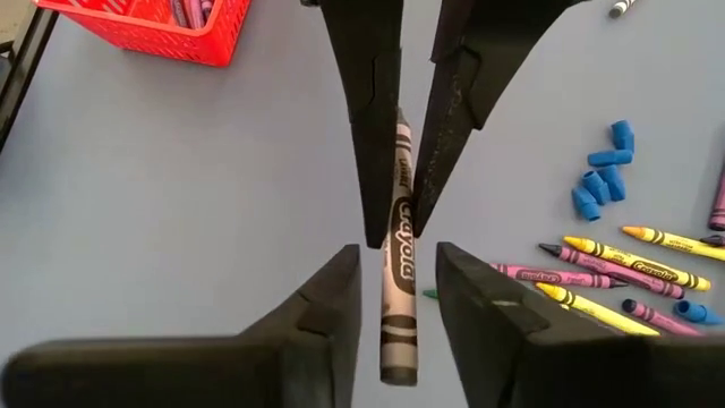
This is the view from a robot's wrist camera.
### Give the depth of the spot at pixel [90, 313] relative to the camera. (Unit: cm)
About 23.3cm from the camera.

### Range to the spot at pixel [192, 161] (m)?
Depth: 0.257m.

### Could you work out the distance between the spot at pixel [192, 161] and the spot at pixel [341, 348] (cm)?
It's about 22.6cm.

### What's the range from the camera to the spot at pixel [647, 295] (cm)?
Roughly 23.5cm from the viewpoint.

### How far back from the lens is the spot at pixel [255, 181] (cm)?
25.4cm from the camera.

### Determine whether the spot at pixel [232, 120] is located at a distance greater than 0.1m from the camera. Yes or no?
yes

